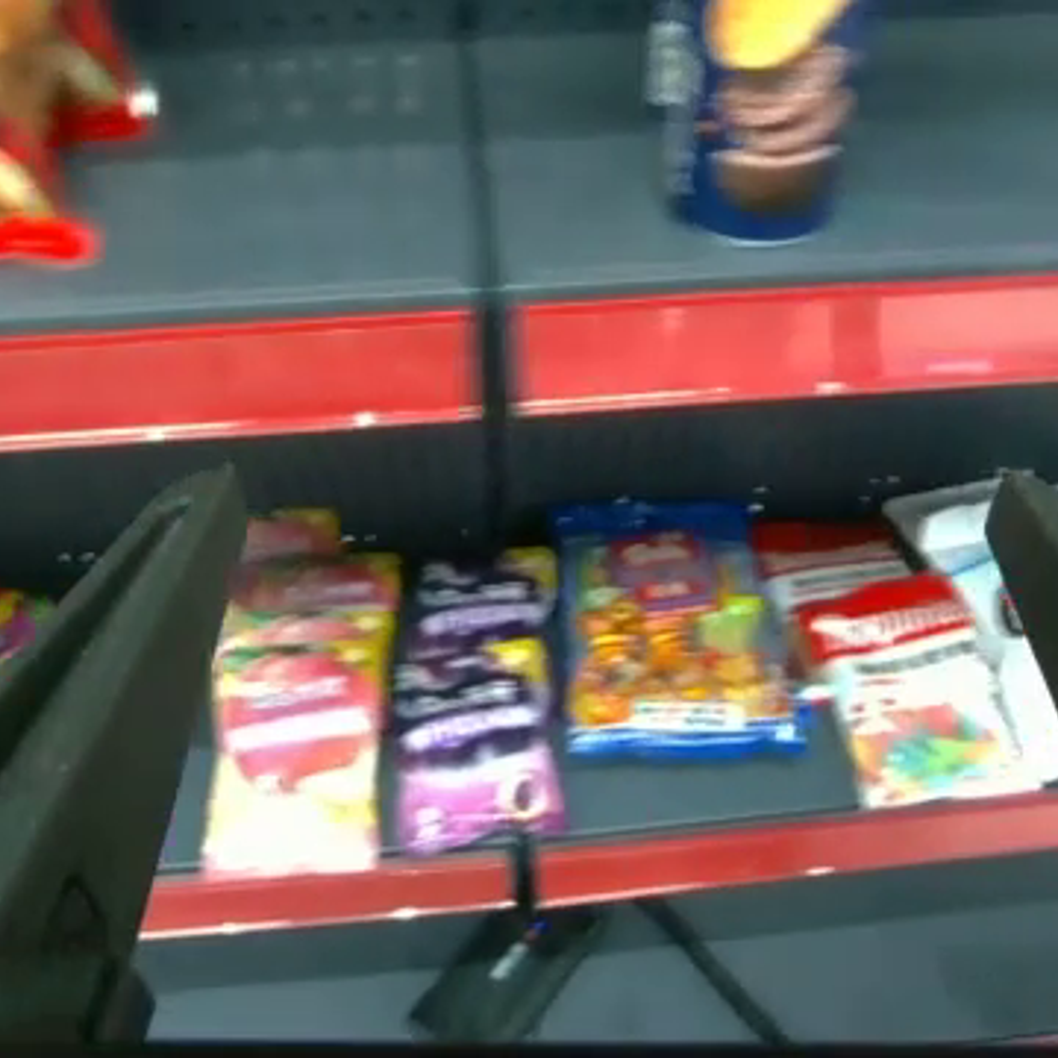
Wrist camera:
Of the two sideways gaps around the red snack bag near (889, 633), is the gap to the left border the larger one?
Yes.
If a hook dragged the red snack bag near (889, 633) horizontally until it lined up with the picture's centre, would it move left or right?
Left.
